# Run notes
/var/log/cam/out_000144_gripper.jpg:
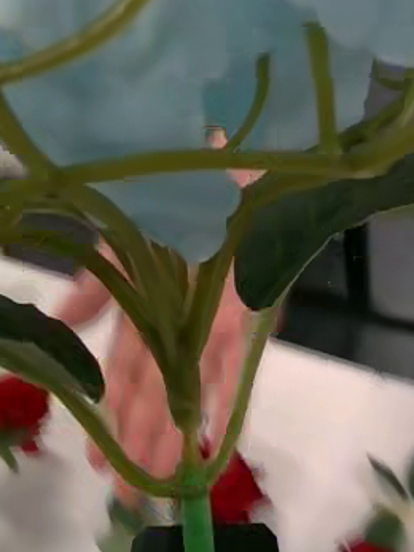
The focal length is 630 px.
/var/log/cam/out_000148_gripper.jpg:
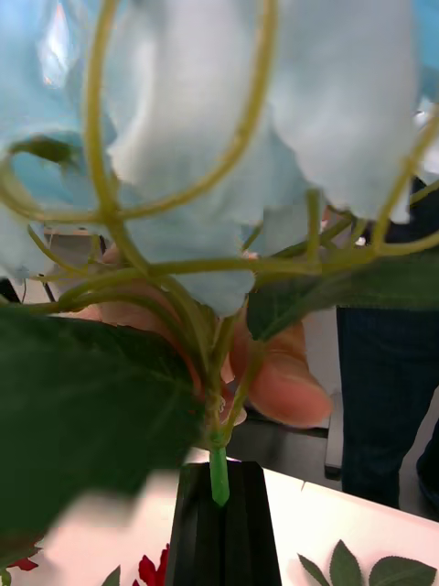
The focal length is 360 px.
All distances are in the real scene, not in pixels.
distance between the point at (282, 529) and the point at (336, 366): 136.2 cm.
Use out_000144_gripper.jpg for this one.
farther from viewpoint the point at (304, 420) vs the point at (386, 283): The point at (386, 283).
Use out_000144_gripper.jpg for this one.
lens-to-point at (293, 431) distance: 60.6 cm.
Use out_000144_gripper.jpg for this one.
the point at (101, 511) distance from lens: 58.8 cm.
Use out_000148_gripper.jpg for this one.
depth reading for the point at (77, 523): 48.4 cm.
